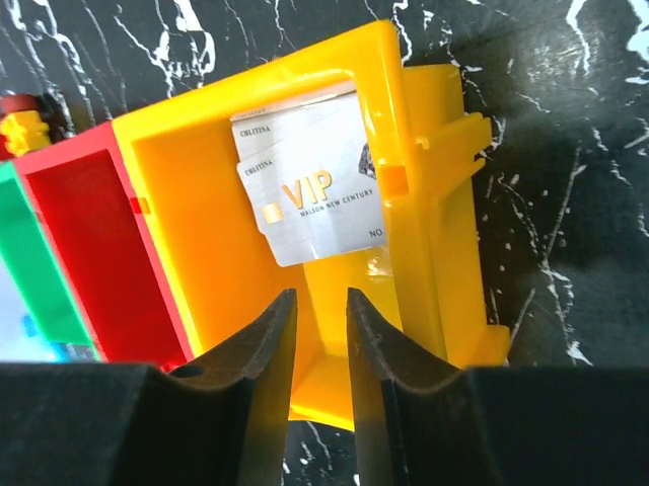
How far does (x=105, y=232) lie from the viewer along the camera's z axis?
0.257 metres

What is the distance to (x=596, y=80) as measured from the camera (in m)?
0.128

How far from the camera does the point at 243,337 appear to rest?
96 mm

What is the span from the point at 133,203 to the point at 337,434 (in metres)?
0.212

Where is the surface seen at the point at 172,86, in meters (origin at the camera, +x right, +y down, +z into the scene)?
(-0.094, -0.099, 0.244)

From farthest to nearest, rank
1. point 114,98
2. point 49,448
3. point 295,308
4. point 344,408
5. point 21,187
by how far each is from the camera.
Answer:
1. point 114,98
2. point 21,187
3. point 344,408
4. point 295,308
5. point 49,448

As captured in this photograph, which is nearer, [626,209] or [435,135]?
[435,135]

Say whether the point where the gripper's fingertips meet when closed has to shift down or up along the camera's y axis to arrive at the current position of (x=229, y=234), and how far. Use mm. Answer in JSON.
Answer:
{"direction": "up", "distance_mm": 26}

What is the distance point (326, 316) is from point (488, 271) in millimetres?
98

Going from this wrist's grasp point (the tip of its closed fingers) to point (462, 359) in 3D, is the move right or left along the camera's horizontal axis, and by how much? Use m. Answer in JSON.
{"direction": "right", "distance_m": 0.054}

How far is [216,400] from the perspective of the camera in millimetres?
45

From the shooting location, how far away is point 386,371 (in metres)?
0.075

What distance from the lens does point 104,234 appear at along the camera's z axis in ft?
0.844

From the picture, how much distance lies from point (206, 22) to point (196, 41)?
1.3 cm

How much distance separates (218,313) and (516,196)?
137 mm

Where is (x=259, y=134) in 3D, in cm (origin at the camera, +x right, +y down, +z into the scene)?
(-2.9, -5.0, 17.5)

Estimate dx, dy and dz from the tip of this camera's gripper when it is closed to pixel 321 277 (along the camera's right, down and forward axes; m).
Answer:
(0.000, -0.002, 0.075)

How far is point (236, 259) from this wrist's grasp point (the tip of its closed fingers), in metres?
0.060

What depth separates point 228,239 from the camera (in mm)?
187

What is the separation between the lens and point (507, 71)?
14.1 cm

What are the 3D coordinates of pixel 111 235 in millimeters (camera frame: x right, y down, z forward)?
(-141, -8, 260)

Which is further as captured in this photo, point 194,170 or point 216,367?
point 194,170

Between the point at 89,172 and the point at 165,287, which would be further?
the point at 89,172

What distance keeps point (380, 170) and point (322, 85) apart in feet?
0.082

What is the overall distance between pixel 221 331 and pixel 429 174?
0.127m

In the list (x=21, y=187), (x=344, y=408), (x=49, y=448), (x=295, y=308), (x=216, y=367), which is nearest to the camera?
(x=49, y=448)

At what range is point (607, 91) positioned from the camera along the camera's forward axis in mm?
127
